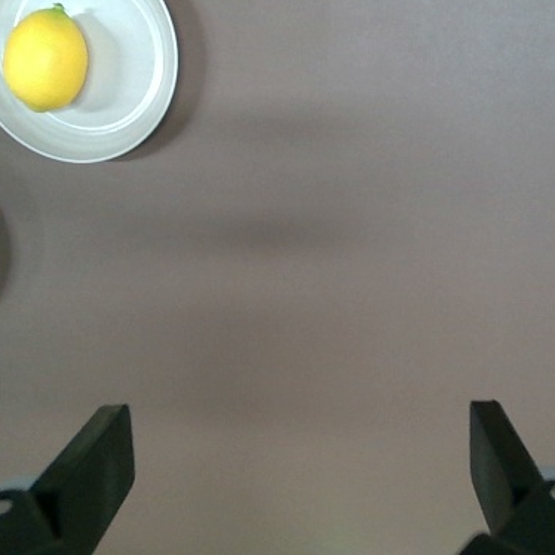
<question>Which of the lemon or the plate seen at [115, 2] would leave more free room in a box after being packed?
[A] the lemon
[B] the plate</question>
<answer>A</answer>
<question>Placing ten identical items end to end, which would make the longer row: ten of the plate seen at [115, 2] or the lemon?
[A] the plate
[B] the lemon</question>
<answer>A</answer>
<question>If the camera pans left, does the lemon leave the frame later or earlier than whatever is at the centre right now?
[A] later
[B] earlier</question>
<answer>A</answer>
